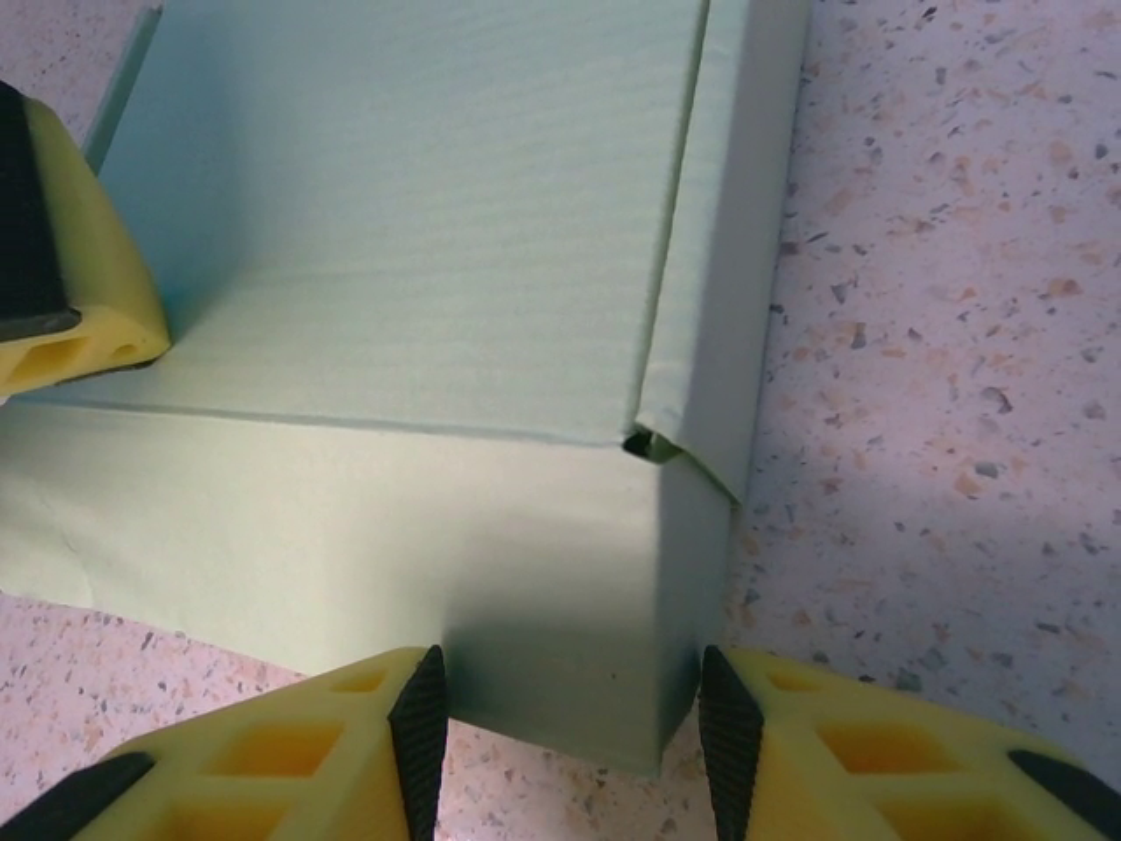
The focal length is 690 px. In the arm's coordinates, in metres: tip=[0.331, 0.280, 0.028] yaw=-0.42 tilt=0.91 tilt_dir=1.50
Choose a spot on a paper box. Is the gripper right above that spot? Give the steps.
Paper box: at (458, 240)
Spot straight below the gripper: (573, 682)
Error right in the image ≈ -0.009 m
Error up in the image ≈ 0.063 m
Image right, in the arm's axes = (cos(yaw), sin(yaw)) = (cos(-0.42), sin(-0.42)) = (0.913, -0.408)
Image up, in the arm's axes = (-sin(yaw), cos(yaw)) = (0.408, 0.913)
Move = error right · image right + error up · image up = -0.009 · (0.913, -0.408) + 0.063 · (0.408, 0.913) = (0.017, 0.061) m
New position = tip + move = (0.331, 0.280) + (0.017, 0.061) = (0.348, 0.341) m
Length of the move = √(0.017² + 0.061²) = 0.063 m
Lined up (within 0.02 m)? 0.063 ≥ 0.02, so no
